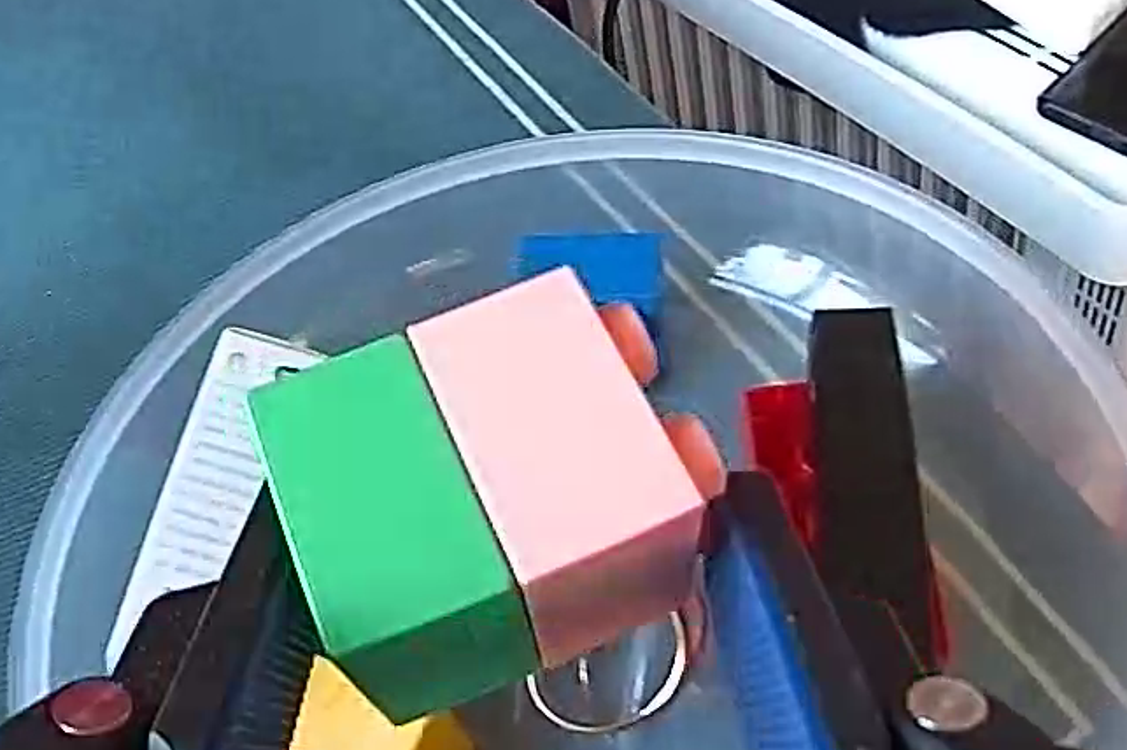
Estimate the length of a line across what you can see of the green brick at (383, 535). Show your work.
Actual size ≈ 1.8 cm
Edges: (295, 567), (477, 501)
Apparent size = √((477 - 295)² + (567 - 501)²) = 194 px
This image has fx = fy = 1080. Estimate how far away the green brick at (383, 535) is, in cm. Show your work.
Distance = focal length · actual size / apparent size = 1080 · 1.8 / 194 = 10.0 cm
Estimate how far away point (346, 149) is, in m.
0.34
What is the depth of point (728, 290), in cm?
26.6
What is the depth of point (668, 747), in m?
0.19
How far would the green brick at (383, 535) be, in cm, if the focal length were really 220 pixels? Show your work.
Distance = focal length · actual size / apparent size = 220 · 1.8 / 194 = 2.0 cm
